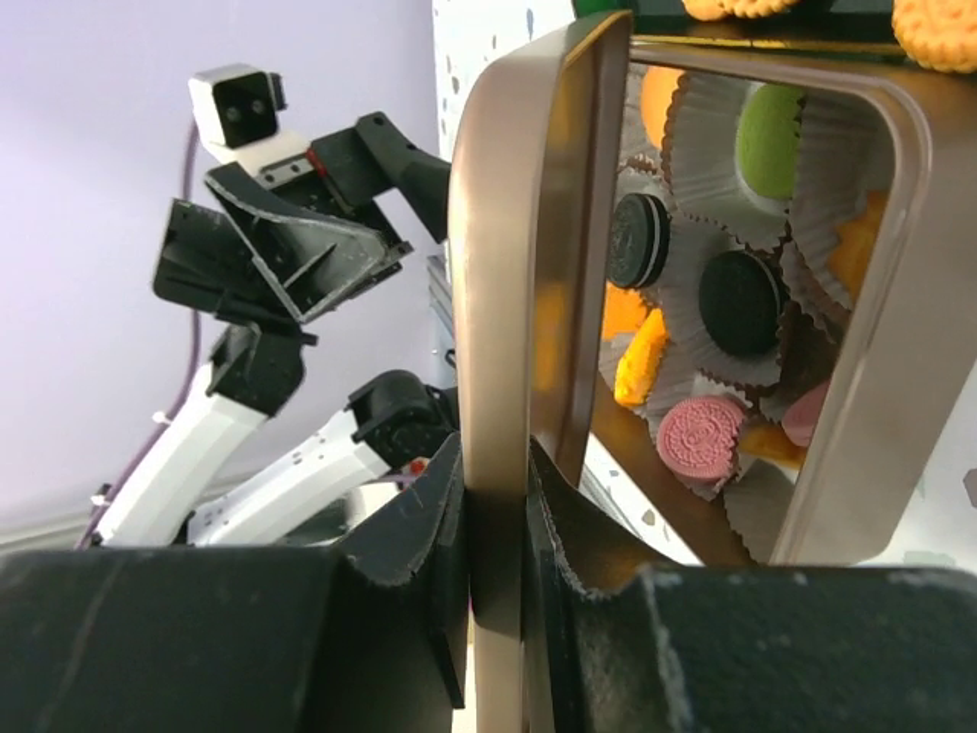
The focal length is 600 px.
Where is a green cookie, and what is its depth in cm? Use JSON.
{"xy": [768, 130], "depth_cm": 23.1}
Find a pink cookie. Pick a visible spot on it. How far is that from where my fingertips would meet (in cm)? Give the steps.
Where the fingertips would meet: pixel (494, 448), depth: about 14.9 cm
Pink cookie: pixel (699, 428), depth: about 29.2 cm
Forward = object depth - fingertip depth = 29.2 - 14.9 = 14.3 cm
Right of the fingertips: about 9.8 cm
Down from the fingertips: about 0.8 cm
Total distance = sqrt(forward^2 + right^2 + down^2) = sqrt(14.3^2 + 9.8^2 + 0.8^2) = 17.4 cm
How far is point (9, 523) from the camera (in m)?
0.757
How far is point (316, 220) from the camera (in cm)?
32.3
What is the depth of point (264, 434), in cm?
84.9
